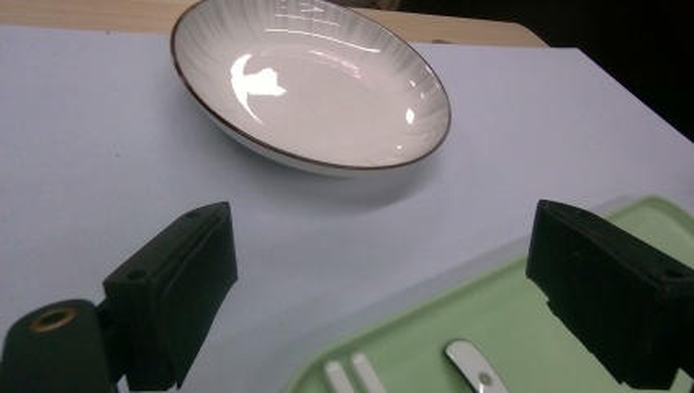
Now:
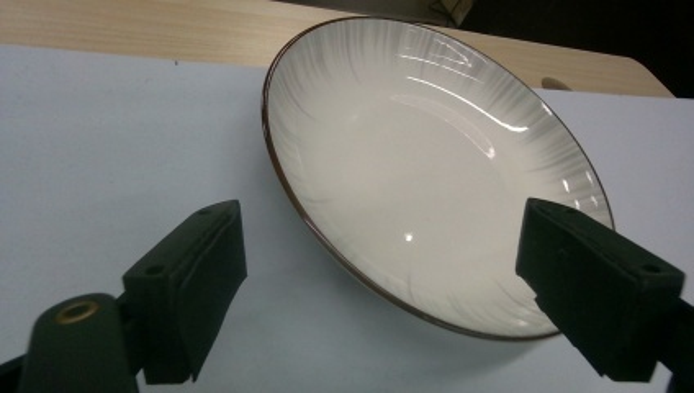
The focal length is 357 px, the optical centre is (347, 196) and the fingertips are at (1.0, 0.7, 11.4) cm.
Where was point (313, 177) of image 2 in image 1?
[221, 97]
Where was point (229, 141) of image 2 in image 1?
[155, 83]
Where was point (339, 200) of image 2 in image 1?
[243, 110]
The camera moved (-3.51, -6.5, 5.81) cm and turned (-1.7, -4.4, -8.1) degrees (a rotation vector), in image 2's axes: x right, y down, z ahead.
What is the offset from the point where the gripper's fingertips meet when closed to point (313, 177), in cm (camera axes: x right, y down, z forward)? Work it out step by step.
In image 1: (221, 97)
Lens distortion: small
With the camera's turn undone = (221, 97) rotated by (1.7, 4.4, 8.1) degrees = (266, 73)
Shift in y = 73 - 177 = -104 px
Pixels from centre = 73 - 196 = -123 px
Depth = (focal length · move down - pixels from centre · move ahead) / shift = (357 · (-6.5) - (-123) · 5.81) / (-104) = (-2320.5 - (-714.63)) / (-104) = -1605.87 / (-104) = 15.4 cm
Right of the camera = (x - centre x) · depth / focal length = (313 - 347) · 15.4 / 357 = -1.5 cm
Down from the camera = (y - centre y) · depth / focal length = (177 - 196) · 15.4 / 357 = -0.8 cm
Offset = (right, down, depth) - fingertips = (-1.5, -0.8, 15.4) - (1.0, 0.7, 11.4) = (-2.5, -1.5, 4.0) cm
Between the fingers? no
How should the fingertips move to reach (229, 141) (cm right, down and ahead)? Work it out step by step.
In image 1: (155, 83)
Lens distortion: small
With the camera's turn undone = (155, 83) rotated by (1.7, 4.4, 8.1) degrees = (205, 52)
Shift in y = 52 - 141 = -89 px
Pixels from centre = 52 - 196 = -144 px
Depth = (focal length · move down - pixels from centre · move ahead) / shift = (357 · (-6.5) - (-144) · 5.81) / (-89) = (-2320.5 - (-836.64)) / (-89) = -1483.86 / (-89) = 16.7 cm
Right of the camera = (x - centre x) · depth / focal length = (229 - 347) · 16.7 / 357 = -5.5 cm
Down from the camera = (y - centre y) · depth / focal length = (141 - 196) · 16.7 / 357 = -2.6 cm
Offset = (right, down, depth) - fingertips = (-5.5, -2.6, 16.7) - (1.0, 0.7, 11.4) = (-6.5, -3.3, 5.3) cm
Between the fingers? no
